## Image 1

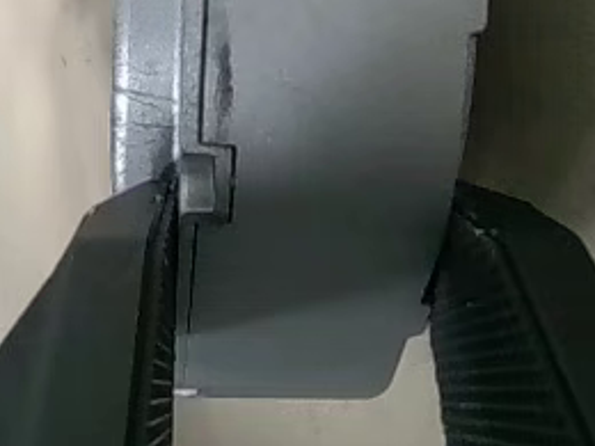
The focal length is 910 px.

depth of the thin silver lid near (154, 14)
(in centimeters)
8.8 cm
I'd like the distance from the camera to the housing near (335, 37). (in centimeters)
8.2 cm
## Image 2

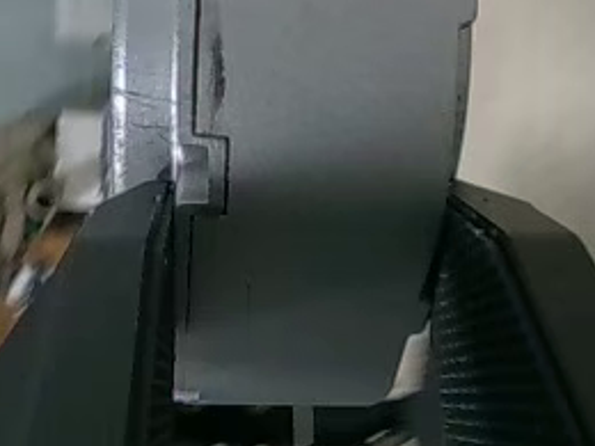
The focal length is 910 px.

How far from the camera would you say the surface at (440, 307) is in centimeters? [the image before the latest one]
9.4 cm
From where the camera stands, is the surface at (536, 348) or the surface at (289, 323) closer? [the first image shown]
The surface at (536, 348)
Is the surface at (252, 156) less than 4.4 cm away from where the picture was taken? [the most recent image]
No
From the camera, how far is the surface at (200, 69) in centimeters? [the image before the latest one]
8.2 cm
